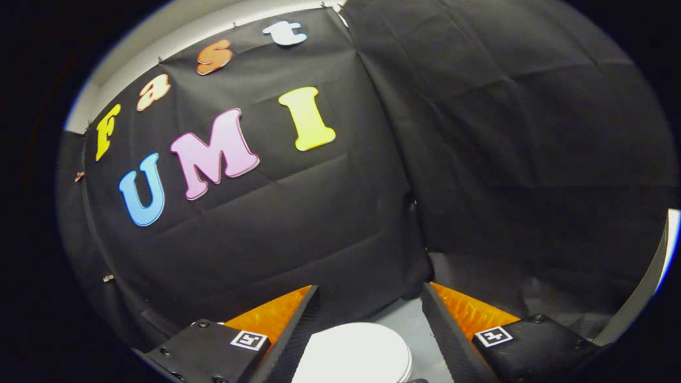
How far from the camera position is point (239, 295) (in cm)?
72.4

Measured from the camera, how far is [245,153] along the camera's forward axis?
2.411 feet

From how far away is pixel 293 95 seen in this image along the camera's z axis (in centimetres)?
76.0

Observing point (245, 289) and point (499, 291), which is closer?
point (499, 291)

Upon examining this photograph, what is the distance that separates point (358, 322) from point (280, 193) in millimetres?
740

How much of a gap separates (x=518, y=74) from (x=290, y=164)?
757mm

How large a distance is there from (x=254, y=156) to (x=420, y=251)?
0.83 m

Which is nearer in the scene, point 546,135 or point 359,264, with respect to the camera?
point 546,135

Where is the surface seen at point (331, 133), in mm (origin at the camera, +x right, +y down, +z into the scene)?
(-37, -249, 781)

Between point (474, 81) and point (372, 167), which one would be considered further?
point (372, 167)

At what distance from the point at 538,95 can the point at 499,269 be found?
64.8 cm

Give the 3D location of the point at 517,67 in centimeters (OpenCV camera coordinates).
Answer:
(36.6, -32.5, 26.9)

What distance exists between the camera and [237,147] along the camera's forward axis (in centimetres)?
73.2

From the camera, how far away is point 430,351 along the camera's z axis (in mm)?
514

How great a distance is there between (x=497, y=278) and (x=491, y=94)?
70.3 cm

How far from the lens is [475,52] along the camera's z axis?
346mm

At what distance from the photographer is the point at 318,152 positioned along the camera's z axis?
0.77 m

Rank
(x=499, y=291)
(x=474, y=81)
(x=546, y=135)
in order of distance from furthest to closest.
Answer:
(x=499, y=291) > (x=474, y=81) > (x=546, y=135)

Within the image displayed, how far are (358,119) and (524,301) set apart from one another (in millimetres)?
1009

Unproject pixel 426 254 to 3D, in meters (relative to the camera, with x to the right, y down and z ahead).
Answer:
(0.398, 0.343, 0.924)

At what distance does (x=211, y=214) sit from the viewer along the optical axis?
715 millimetres

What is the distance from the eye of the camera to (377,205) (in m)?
0.81

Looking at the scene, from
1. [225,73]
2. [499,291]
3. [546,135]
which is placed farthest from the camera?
[225,73]
